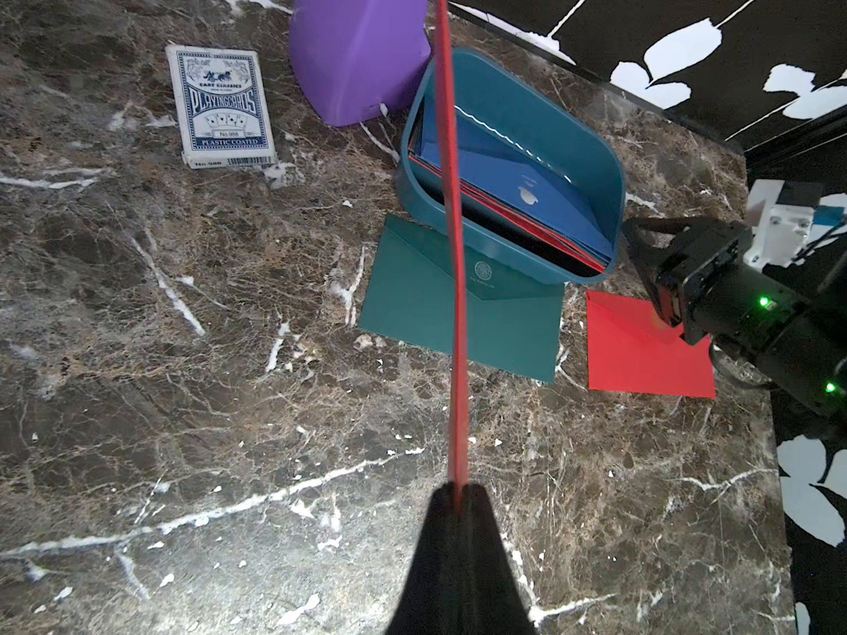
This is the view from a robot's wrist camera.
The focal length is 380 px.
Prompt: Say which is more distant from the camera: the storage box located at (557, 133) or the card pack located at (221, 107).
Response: The storage box.

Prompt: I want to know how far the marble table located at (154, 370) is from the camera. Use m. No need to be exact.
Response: 0.28 m.

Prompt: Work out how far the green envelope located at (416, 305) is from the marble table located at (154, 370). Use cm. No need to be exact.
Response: 21 cm.

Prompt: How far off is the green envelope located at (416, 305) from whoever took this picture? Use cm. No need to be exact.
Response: 37 cm.

